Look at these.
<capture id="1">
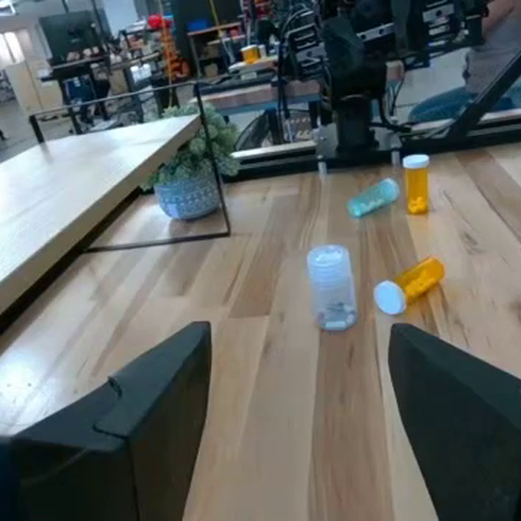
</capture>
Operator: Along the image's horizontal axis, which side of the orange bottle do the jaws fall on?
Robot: left
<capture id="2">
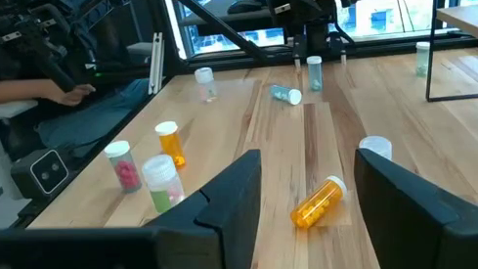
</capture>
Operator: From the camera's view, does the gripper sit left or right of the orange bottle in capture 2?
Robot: left
